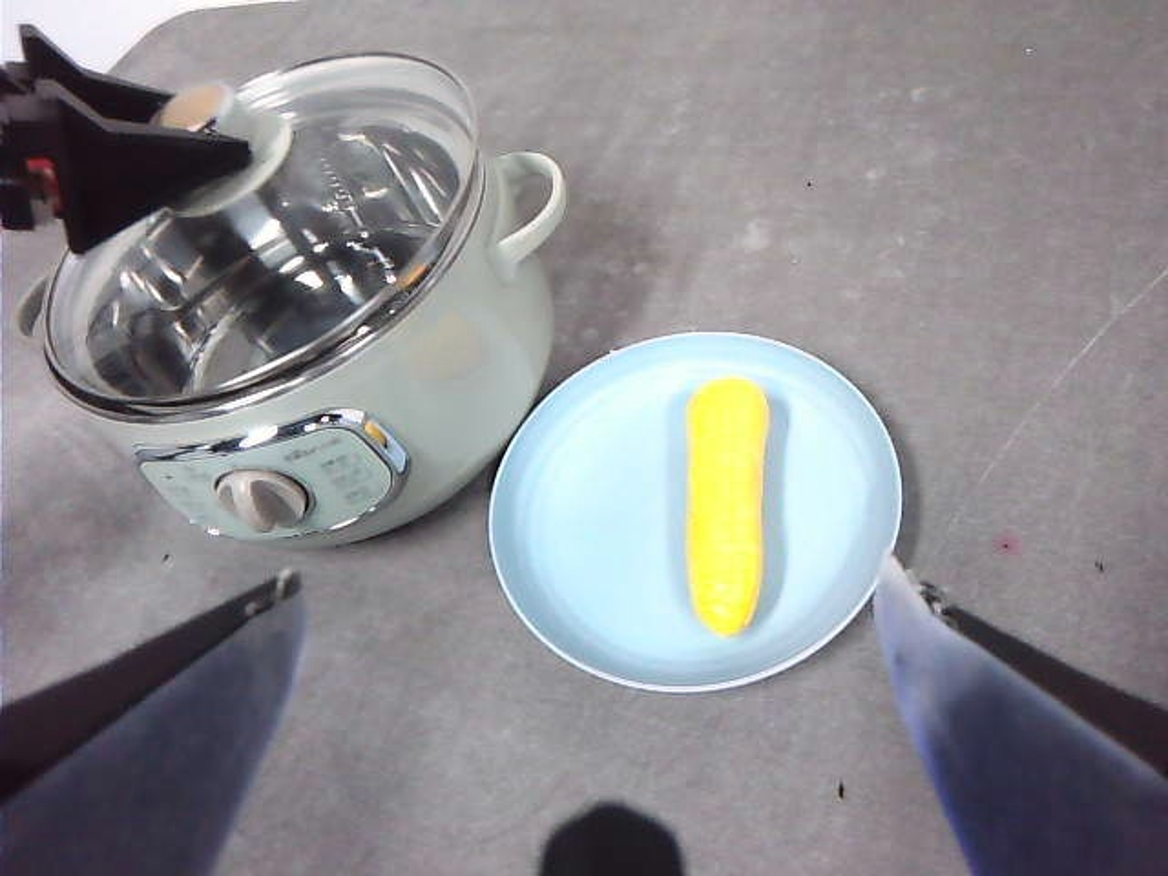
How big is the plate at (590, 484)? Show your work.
True size ~ 19.7 cm
Edge pixels: (491, 511), (898, 511)
Size in pixels = 898 - 491 = 407 px
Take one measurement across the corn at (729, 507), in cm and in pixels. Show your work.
True size ~ 3.4 cm
Edge pixels: (688, 507), (761, 507)
Size in pixels = 761 - 688 = 73 px
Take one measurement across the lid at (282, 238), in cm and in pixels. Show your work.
True size ~ 23.6 cm
Edge pixels: (104, 407), (451, 78)
Size in pixels = sqrt((451 - 104)**2 + (407 - 78)**2) = 478 px
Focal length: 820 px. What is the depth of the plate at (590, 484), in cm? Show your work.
Depth = focal length * true size / size in pixels = 820 * 19.7 / 407 = 39.7 cm
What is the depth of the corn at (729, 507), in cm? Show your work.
Depth = focal length * true size / size in pixels = 820 * 3.4 / 73 = 38.2 cm
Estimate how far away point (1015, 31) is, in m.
0.582
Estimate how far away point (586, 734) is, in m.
0.367
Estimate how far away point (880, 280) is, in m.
0.482
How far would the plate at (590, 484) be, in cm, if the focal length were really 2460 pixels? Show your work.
Depth = focal length * true size / size in pixels = 2460 * 19.7 / 407 = 119.1 cm
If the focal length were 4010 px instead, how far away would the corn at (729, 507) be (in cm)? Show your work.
Depth = focal length * true size / size in pixels = 4010 * 3.4 / 73 = 186.8 cm
